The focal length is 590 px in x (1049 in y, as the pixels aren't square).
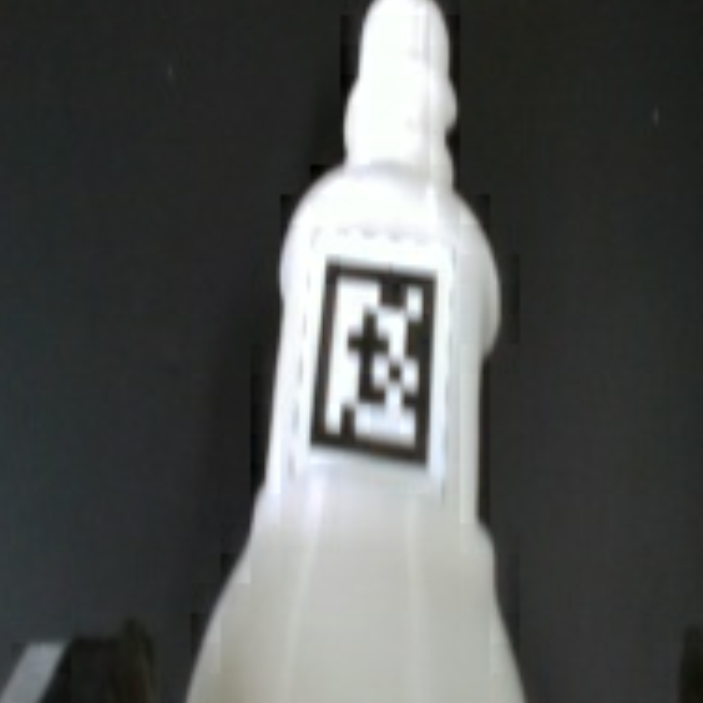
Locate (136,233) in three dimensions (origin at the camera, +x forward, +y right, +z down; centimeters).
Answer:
(14.6, -5.2, -1.6)

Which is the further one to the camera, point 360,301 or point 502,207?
point 502,207

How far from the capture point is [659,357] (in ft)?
0.480

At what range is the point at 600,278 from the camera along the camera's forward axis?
149 mm

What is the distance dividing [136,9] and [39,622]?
8.7cm

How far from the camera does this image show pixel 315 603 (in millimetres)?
86

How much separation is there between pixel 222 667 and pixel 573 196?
110 millimetres

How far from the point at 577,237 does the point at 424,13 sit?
0.053 metres

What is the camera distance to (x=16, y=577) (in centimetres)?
13.5

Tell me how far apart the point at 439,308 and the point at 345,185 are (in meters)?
0.022

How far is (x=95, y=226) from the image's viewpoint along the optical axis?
0.147m

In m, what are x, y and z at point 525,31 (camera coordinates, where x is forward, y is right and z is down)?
(0.157, 0.046, -0.048)

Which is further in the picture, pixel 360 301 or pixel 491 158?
pixel 491 158

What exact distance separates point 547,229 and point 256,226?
7.4cm

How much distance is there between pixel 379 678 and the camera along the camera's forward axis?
0.081 metres

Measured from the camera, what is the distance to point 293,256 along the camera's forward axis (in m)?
0.112

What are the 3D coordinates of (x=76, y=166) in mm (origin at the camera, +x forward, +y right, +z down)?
(148, -67, -25)

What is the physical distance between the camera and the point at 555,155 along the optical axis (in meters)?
0.153

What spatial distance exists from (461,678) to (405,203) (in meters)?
0.048

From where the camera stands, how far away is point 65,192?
14.7 centimetres
